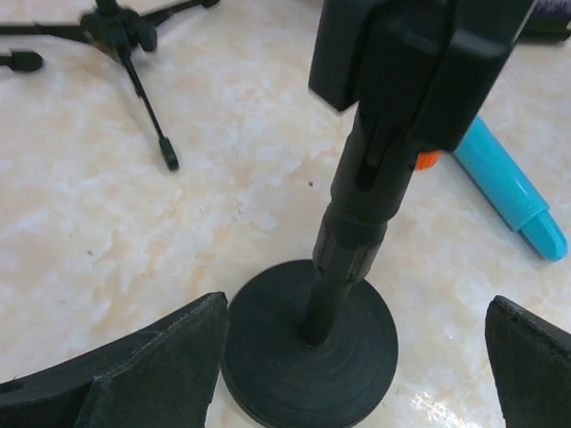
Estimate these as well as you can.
With respect to the fingers, the tripod stand at (x=113, y=28) is located on the left.
Ignoring sideways offset, the round-based stand at (x=306, y=389) is ahead of the fingertips along the tool axis by 2.3 centimeters.
Measured along the approach axis, the fingertips are short of the tripod stand at (x=113, y=28) by 25.5 centimeters.
